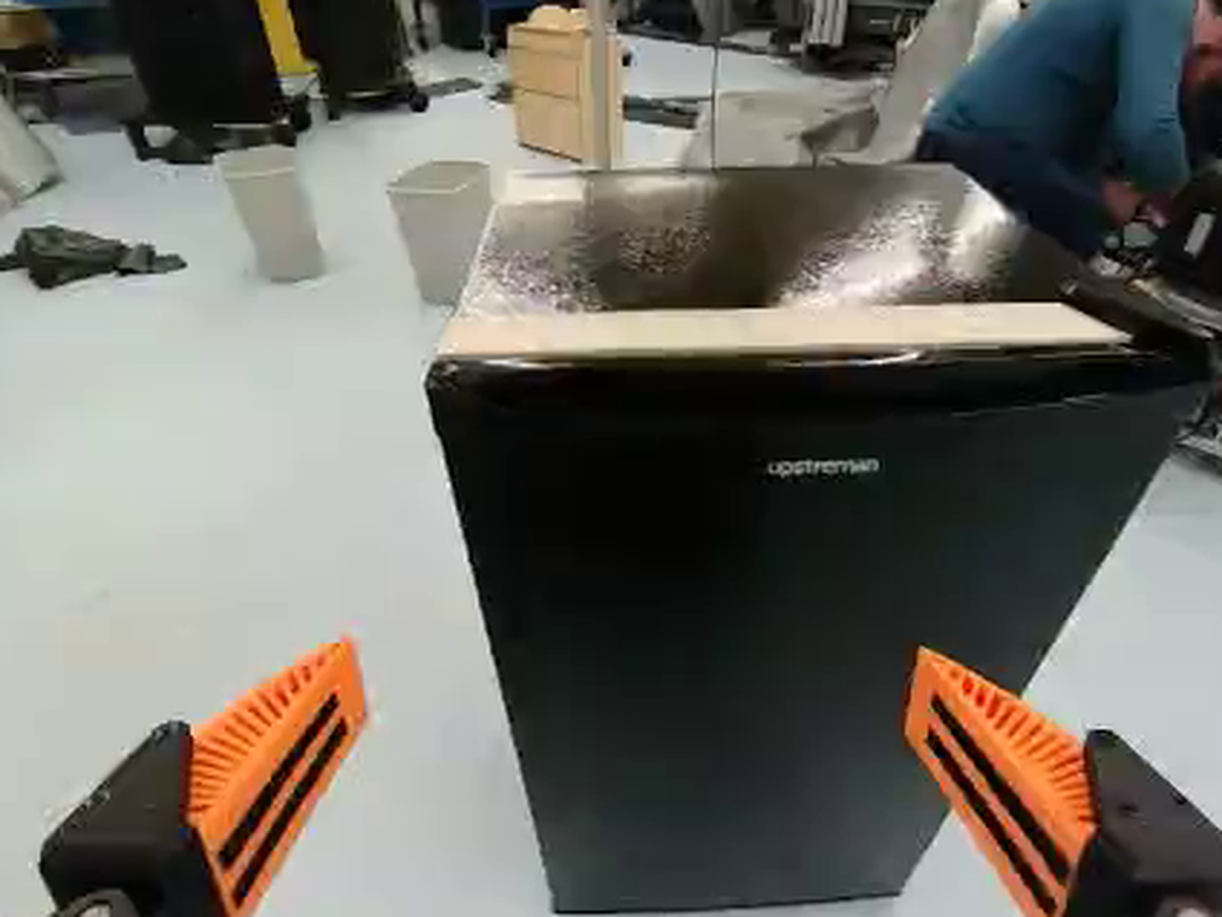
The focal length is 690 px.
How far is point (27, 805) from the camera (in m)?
0.978
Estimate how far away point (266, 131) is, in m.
3.763
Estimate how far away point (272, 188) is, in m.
2.190
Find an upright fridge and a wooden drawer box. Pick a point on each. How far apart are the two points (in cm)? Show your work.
Upright fridge: pixel (805, 627), depth ≈ 52.5 cm
Wooden drawer box: pixel (563, 93), depth ≈ 326.0 cm
Difference across the image ≈ 212.9 cm
Depth difference = 326.0 − 52.5 = 273.5 cm
Straight-line distance = √(difference across the image² + depth difference²) = √(212.9² + 273.5²) = 346.6 cm
